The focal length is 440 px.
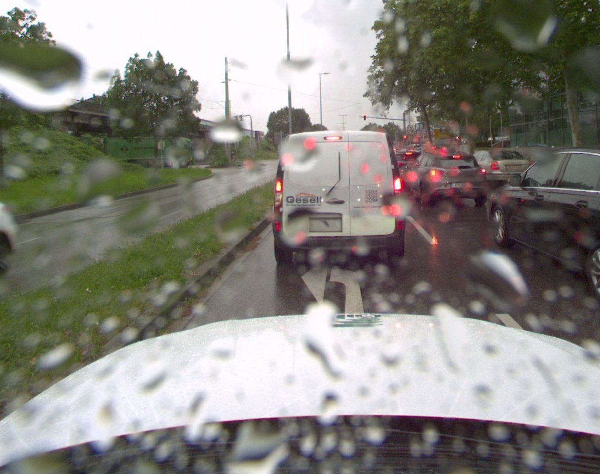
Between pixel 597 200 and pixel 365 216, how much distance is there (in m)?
2.53

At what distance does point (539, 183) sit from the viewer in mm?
5573

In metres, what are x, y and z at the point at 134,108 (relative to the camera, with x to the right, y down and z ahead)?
(-11.42, -8.83, 30.83)

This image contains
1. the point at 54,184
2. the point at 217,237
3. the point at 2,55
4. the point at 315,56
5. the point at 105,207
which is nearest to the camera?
the point at 315,56

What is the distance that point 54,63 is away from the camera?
733 inches

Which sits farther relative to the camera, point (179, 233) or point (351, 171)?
point (179, 233)

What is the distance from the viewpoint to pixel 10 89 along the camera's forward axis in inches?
736

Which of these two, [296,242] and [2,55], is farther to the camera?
[2,55]

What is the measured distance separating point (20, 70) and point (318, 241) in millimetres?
16425

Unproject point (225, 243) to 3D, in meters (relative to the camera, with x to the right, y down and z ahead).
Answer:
(-1.07, 0.06, 6.77)

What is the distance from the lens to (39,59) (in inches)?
716

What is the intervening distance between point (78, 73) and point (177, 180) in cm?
843

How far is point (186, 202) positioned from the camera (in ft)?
50.0

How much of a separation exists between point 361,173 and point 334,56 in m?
1.48

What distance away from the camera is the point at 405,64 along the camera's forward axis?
29179mm

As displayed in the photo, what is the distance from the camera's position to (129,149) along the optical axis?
5111cm

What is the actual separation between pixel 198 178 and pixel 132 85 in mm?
10065

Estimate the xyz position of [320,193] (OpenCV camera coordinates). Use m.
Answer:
(0.27, -0.54, 5.61)

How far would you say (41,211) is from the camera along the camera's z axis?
7336 millimetres

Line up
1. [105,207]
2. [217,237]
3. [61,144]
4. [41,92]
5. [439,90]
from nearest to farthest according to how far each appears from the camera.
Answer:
[217,237], [105,207], [41,92], [439,90], [61,144]

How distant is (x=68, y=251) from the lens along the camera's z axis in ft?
26.2

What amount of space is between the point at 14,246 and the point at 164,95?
26.0 meters

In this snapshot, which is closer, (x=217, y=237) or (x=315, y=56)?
(x=315, y=56)
